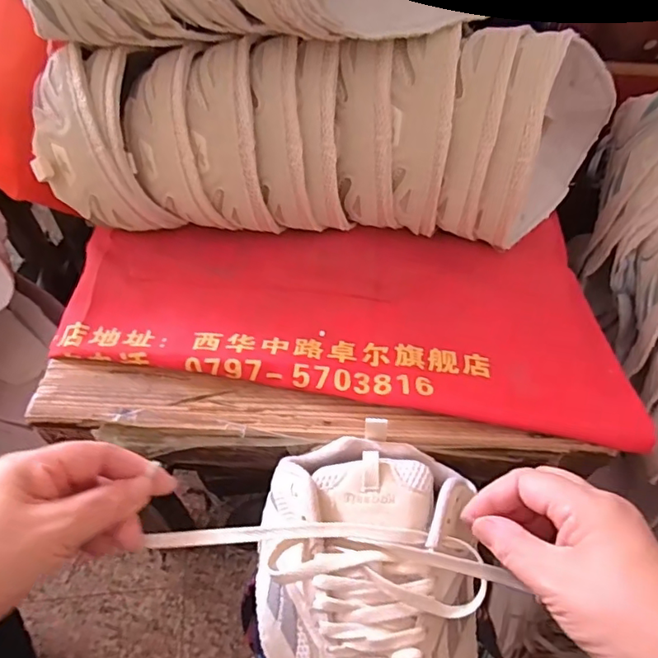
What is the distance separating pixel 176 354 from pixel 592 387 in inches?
12.56

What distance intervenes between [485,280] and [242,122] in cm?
23.8

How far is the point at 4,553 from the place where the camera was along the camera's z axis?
0.245m

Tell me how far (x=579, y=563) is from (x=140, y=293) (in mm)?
365

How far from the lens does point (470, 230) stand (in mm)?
447

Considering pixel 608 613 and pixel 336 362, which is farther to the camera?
pixel 336 362

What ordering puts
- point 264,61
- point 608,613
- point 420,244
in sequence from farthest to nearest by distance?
point 420,244, point 264,61, point 608,613

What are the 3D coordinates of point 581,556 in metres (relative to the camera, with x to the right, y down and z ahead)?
(0.124, 0.111, 0.259)

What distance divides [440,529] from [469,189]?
250mm

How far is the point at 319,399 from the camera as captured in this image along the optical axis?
39.7 centimetres

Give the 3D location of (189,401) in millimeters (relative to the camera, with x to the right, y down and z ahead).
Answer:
(-104, 54, 395)

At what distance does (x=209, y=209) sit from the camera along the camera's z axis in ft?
1.447

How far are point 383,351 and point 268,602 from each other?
19.4 cm

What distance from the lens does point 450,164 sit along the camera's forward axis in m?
0.401

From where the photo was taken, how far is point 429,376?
0.402 meters

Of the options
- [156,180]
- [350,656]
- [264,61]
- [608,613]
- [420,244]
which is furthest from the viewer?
[420,244]

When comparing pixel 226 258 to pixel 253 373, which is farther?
pixel 226 258

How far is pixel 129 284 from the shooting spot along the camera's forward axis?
0.447m

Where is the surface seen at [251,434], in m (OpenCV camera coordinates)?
(-0.056, 0.077, 0.385)

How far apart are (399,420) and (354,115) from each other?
229 millimetres

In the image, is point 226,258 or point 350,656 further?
point 226,258

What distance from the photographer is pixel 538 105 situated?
1.203 ft

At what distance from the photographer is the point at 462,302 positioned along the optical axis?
449mm
